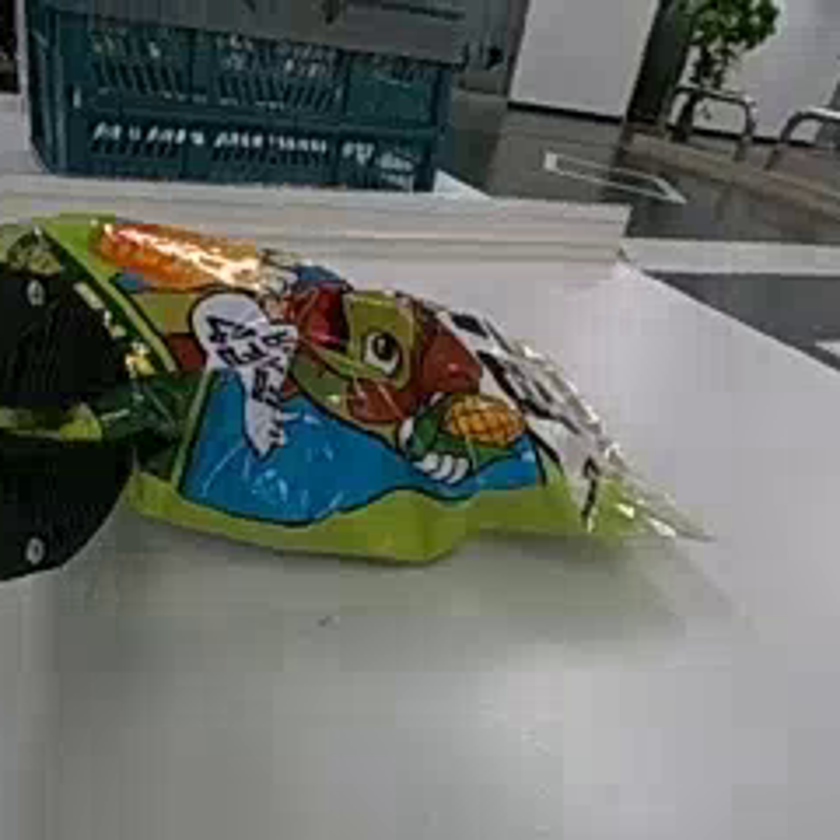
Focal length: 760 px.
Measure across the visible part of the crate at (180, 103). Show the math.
Physical size ≈ 31.1 cm
Edge pixels: (29, 85), (444, 108)
Size in pixels = √((444 - 29)² + (108 - 85)²) = 416 px
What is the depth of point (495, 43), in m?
9.411
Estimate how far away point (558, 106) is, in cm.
979.3
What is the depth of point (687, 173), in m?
7.212
